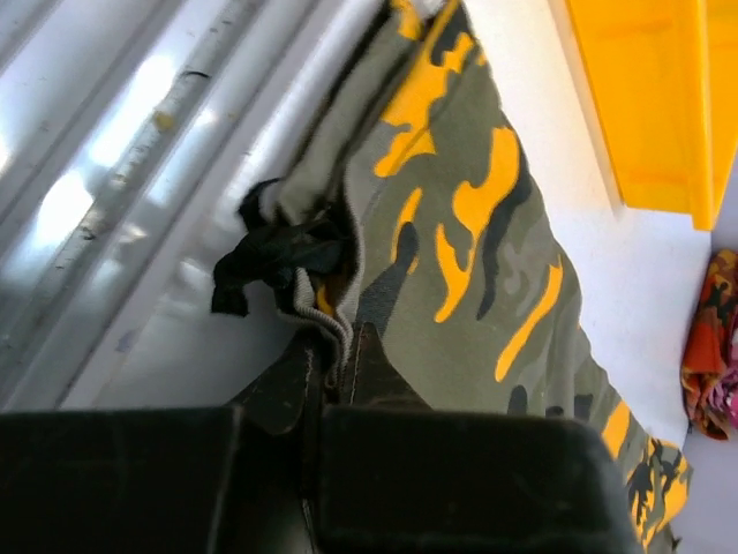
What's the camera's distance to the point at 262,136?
It's 12.9 cm away.
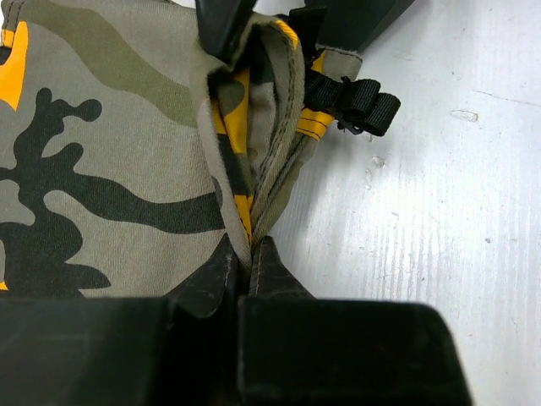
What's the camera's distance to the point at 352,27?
It's 17.2 cm away.
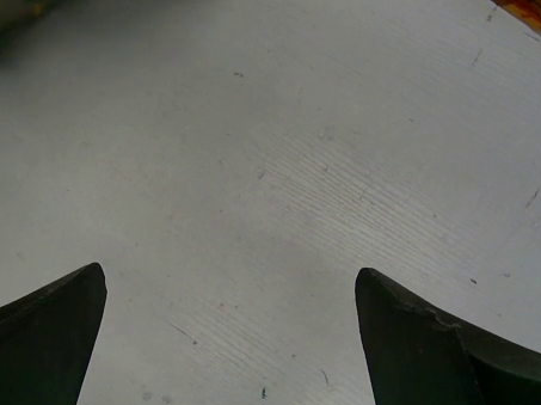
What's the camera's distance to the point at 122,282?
It's 34.7 cm away.
